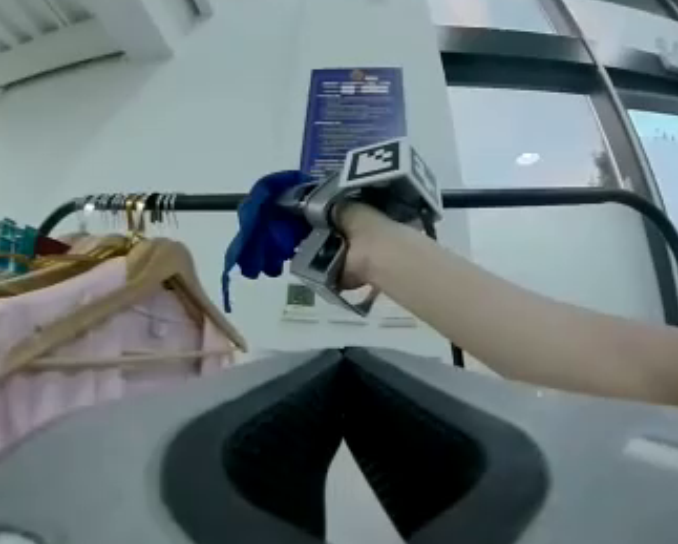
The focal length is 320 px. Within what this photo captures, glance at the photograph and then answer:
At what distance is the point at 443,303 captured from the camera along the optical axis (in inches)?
9.43

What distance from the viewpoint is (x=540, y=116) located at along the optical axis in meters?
1.19

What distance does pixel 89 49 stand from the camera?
1022mm

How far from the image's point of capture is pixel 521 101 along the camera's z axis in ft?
3.99

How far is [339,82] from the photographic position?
87.5 centimetres

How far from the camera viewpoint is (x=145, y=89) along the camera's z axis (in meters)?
0.97

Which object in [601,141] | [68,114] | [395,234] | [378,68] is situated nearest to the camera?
[395,234]

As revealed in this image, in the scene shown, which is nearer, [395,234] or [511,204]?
[395,234]

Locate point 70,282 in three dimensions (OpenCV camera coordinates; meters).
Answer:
(-0.256, 0.022, 0.257)

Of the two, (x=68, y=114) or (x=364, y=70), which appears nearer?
(x=364, y=70)

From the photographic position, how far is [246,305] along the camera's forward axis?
0.77 metres

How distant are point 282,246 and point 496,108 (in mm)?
1356

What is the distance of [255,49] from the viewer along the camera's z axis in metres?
0.95

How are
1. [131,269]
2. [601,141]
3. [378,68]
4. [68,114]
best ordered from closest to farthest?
[131,269] < [378,68] < [68,114] < [601,141]

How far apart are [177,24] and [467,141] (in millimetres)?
1325

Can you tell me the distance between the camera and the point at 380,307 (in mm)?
740

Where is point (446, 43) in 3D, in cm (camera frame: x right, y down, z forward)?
(50.1, -103.3, 116.3)

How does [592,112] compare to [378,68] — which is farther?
[592,112]

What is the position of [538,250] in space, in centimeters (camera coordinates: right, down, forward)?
(71.9, -5.2, 103.9)

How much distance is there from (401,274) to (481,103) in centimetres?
137.2

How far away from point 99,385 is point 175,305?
174 millimetres

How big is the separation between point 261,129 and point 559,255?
1.12 metres

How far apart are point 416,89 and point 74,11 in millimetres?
1673
